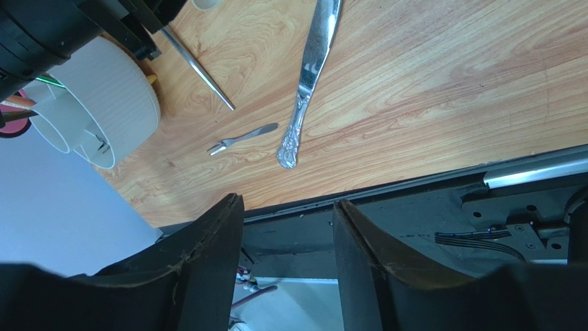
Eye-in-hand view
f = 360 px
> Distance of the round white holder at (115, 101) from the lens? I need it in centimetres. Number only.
38.7
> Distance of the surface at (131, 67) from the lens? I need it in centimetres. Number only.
40.7
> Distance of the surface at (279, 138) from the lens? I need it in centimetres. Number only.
38.6
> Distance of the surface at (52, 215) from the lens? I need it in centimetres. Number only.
78.0
